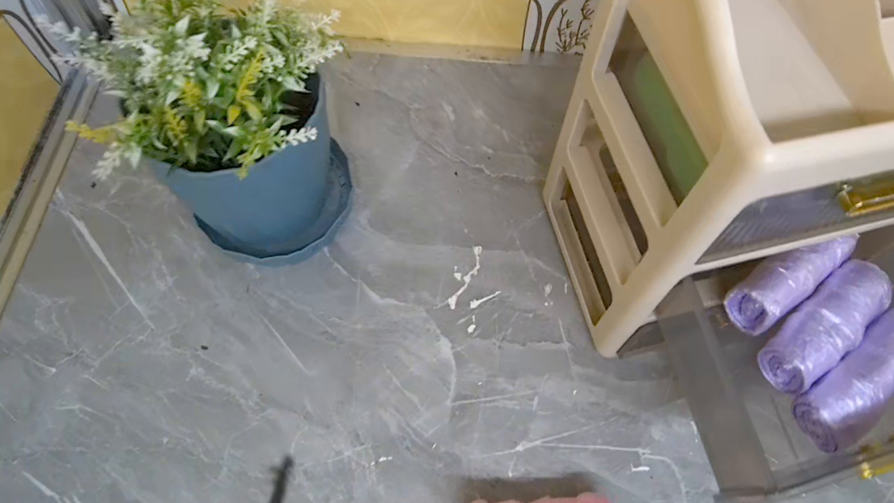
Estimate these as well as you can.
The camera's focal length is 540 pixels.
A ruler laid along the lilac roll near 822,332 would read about 10.5 centimeters.
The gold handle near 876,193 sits 27.8 centimeters from the camera.
